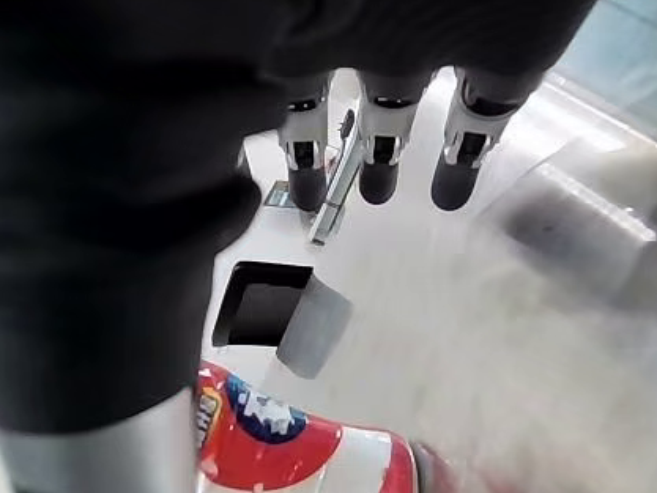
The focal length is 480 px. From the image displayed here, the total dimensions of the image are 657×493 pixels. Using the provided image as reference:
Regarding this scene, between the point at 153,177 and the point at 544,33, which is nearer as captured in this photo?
the point at 153,177

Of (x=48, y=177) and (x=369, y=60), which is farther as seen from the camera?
(x=369, y=60)

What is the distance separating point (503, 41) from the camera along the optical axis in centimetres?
8.1

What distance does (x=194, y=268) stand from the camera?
6.1 cm

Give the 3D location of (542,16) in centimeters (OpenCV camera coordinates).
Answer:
(3.2, -3.4, 7.8)

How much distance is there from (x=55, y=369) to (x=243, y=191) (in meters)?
0.034

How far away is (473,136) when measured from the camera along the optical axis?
16.3 centimetres

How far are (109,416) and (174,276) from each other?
0.96 inches

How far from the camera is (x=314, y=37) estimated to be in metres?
0.070

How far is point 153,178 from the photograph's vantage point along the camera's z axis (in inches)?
2.12

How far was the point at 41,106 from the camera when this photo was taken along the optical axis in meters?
0.046

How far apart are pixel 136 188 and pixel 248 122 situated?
16mm

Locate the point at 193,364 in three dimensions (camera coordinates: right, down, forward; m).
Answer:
(-0.021, 0.018, 0.071)

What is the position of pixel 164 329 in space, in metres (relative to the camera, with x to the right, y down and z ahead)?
(-0.022, 0.011, 0.063)

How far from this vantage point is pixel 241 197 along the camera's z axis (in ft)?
0.207

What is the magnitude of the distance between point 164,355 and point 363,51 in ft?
0.183

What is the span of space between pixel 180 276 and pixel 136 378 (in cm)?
1.7

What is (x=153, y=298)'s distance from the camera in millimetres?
60

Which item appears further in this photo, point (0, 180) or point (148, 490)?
point (148, 490)

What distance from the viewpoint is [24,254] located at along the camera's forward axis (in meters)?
0.052
